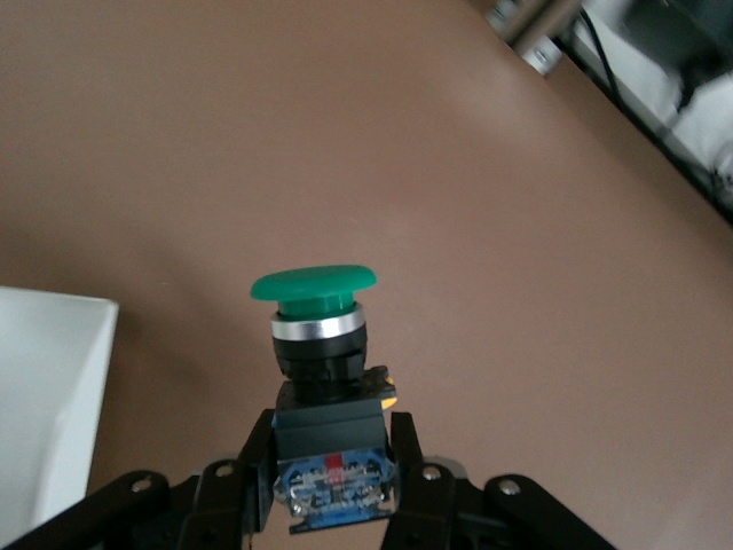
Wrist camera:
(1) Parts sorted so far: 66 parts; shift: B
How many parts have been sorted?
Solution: 66 parts have been sorted so far.
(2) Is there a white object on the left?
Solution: Yes, at the left edge.
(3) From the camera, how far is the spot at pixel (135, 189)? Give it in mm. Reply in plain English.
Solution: The z-distance from the camera to the spot at pixel (135, 189) is 361 mm.
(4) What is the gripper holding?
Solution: A green push button switch.
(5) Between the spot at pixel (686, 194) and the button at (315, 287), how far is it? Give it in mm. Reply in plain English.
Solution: The button at (315, 287) and the spot at pixel (686, 194) sit about 492 mm from each other.
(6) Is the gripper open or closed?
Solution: The gripper is closed around an object.
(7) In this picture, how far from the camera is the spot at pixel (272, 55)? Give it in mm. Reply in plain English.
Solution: The z-distance from the camera to the spot at pixel (272, 55) is 390 mm.
